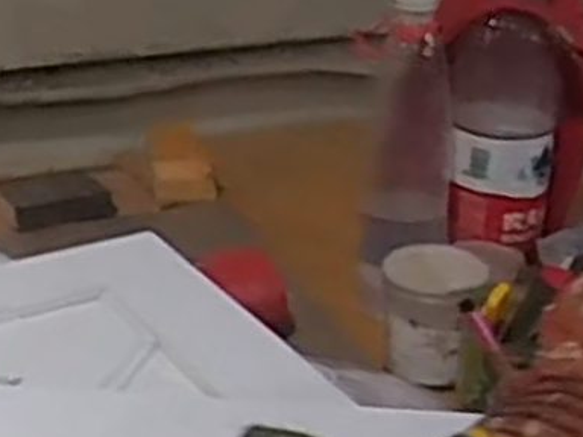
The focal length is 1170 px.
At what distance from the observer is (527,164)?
100.3 cm

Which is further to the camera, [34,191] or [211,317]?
[34,191]

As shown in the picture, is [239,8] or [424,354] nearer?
[424,354]

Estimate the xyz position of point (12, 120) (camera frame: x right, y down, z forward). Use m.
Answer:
(-0.313, -0.109, 1.327)

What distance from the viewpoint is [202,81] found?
4.468ft

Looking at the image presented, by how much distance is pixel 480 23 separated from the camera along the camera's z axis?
3.195 feet

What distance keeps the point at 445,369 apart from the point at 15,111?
2.092 feet

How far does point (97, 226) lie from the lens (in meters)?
1.19

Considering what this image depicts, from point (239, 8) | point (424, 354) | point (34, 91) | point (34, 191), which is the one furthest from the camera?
point (239, 8)

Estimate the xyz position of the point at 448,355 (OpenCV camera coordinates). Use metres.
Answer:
(0.124, 0.108, 0.918)

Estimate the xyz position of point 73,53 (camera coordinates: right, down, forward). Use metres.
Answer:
(-0.239, -0.180, 1.302)

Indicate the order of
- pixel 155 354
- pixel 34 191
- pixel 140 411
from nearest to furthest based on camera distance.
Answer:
1. pixel 140 411
2. pixel 155 354
3. pixel 34 191

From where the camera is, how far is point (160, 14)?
145.0 cm

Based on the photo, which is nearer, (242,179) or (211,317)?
(211,317)

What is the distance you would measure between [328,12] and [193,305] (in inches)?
45.94

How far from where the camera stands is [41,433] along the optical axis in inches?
14.16

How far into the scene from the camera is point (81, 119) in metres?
1.35

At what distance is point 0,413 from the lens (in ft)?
1.23

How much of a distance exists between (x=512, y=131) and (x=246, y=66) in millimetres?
420

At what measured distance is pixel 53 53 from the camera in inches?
51.37

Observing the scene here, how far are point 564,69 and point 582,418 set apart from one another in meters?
0.77

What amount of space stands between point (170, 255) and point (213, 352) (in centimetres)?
8.2

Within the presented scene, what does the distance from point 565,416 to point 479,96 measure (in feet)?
2.59
